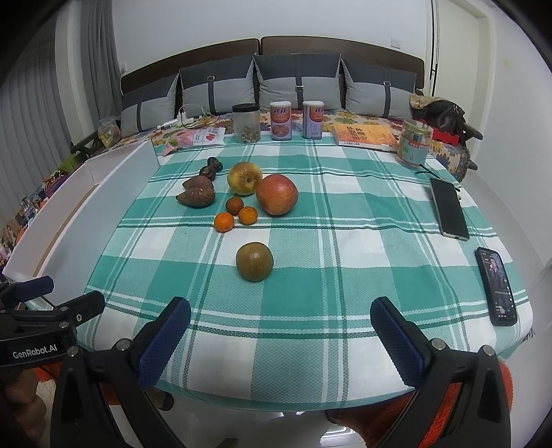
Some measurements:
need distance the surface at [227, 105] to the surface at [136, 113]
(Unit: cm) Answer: 77.1 centimeters
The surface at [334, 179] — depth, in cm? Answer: 43.8 centimeters
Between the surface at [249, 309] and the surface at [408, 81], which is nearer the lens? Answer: The surface at [249, 309]
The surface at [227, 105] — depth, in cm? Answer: 120.5 centimeters
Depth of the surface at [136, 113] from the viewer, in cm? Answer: 116.1 centimeters
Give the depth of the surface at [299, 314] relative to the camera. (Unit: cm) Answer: 23.7 centimeters
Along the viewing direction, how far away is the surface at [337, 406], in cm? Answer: 17.1 centimeters
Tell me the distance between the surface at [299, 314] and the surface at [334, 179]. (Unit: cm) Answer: 31.0 centimeters
